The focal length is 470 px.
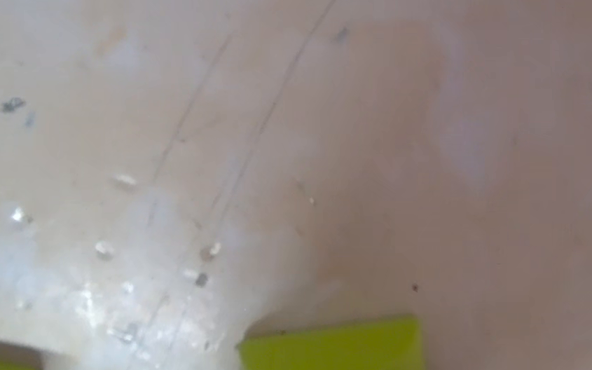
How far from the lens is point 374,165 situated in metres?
0.087

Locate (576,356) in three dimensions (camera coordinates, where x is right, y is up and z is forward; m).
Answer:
(0.058, -0.033, 0.095)

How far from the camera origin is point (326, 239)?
0.091 meters

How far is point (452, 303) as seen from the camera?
0.307 feet

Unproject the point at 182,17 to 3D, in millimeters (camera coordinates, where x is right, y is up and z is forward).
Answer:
(-19, 27, 82)

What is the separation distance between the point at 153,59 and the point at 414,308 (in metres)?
0.066

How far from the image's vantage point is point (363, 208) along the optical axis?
0.292ft

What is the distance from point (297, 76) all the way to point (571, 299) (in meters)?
0.068

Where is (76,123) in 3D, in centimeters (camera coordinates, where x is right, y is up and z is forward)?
(-3.9, 1.0, 8.8)

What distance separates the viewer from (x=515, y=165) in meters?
0.086

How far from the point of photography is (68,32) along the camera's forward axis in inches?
3.28

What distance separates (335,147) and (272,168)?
0.040 ft

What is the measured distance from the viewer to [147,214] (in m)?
0.092

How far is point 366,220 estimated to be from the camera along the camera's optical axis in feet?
0.294

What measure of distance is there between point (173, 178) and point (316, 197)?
2.7 cm

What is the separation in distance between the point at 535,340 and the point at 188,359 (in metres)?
0.071

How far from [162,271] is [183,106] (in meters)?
0.031

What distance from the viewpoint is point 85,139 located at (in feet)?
0.290
